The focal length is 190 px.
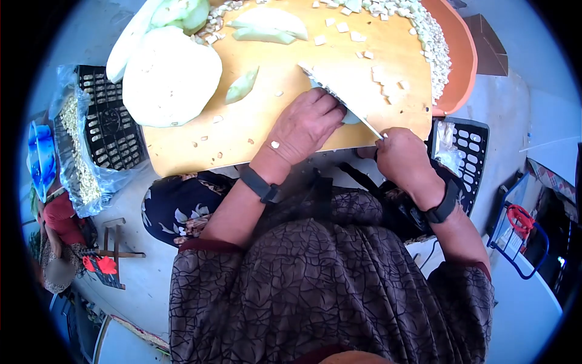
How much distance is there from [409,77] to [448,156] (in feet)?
1.61

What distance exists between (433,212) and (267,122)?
0.29m

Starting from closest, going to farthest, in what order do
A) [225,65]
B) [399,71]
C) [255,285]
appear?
1. [255,285]
2. [225,65]
3. [399,71]

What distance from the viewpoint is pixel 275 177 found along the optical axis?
0.28m

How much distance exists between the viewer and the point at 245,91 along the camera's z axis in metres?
0.25

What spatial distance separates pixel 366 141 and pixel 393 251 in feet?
0.67

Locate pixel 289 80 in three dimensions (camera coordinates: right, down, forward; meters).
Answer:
(-0.027, -0.171, 0.267)

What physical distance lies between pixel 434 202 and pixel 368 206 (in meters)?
0.15

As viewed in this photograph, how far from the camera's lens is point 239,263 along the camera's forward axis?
22.5 cm

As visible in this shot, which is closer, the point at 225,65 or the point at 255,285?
the point at 255,285

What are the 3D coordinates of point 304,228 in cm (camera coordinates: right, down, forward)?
(-0.3, 5.8, 25.3)

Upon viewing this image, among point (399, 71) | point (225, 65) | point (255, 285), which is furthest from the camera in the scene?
point (399, 71)

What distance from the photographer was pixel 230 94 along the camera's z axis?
0.23 meters

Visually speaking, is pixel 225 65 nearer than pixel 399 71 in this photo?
Yes

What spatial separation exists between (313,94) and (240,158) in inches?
6.50

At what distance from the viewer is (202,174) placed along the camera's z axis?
29.9 cm

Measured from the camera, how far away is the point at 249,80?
0.792ft

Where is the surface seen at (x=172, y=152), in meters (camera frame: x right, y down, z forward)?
(-0.243, -0.060, 0.272)

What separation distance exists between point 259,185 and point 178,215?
136 millimetres

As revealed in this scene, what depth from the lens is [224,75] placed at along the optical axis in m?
0.25

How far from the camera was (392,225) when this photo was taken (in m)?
0.36

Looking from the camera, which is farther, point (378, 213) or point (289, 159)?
point (378, 213)

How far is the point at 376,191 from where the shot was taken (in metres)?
0.40
